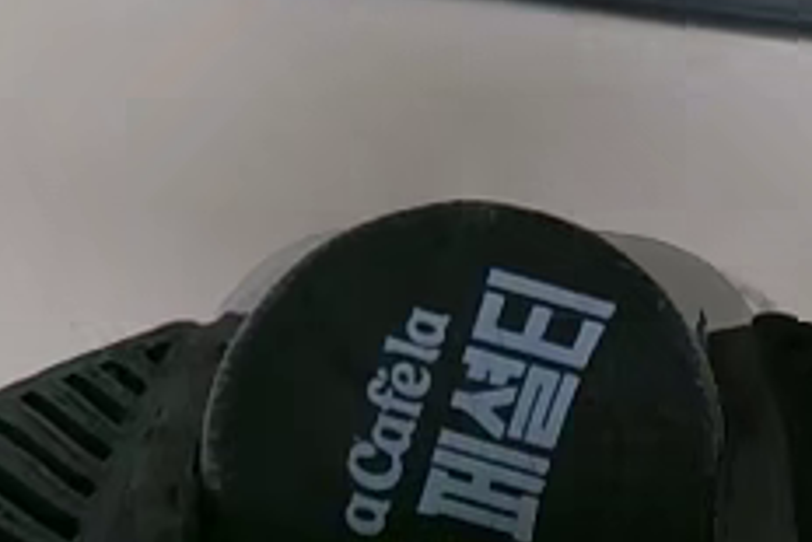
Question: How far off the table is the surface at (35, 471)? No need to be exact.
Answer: It's 22 centimetres up.

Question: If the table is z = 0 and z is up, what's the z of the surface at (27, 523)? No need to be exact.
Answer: It's 23 centimetres up.

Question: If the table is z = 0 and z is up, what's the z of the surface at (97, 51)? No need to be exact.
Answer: It's 0 centimetres up.

